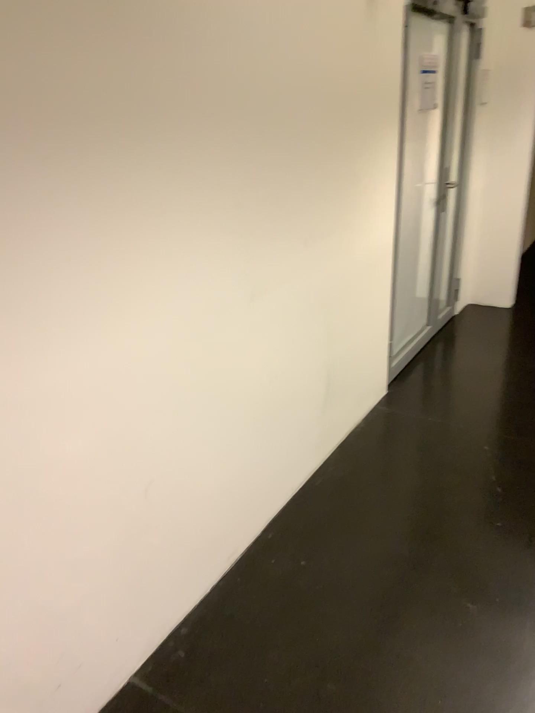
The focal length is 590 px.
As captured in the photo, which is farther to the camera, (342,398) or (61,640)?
(342,398)

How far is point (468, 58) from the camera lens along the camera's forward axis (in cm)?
414

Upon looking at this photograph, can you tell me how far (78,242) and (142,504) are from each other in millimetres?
770

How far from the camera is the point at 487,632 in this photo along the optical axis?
1867 mm

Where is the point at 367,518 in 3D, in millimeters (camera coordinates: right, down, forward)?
(411, 687, 2406)

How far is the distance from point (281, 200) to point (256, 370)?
61 cm

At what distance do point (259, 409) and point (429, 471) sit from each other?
38.0 inches

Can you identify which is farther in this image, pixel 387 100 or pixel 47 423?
pixel 387 100

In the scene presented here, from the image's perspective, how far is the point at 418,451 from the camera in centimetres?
285

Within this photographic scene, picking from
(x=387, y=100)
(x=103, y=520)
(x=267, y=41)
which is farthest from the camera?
(x=387, y=100)

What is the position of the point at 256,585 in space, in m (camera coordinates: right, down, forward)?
(-0.03, 0.83, 2.09)

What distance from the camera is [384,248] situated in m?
3.12

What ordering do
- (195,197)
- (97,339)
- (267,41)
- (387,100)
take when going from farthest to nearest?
(387,100) → (267,41) → (195,197) → (97,339)

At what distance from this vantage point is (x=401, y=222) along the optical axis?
3455 mm

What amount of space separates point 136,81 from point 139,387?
0.76m

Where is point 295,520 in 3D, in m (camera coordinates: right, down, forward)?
(0.12, 0.70, 2.41)

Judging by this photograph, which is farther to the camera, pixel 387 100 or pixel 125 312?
pixel 387 100

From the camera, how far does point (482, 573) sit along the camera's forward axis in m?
2.09

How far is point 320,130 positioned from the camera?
7.43 feet

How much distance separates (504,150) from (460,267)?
2.97ft

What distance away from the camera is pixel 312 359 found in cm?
256

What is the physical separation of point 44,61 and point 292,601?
1.74m

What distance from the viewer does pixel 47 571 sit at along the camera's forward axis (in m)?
1.41
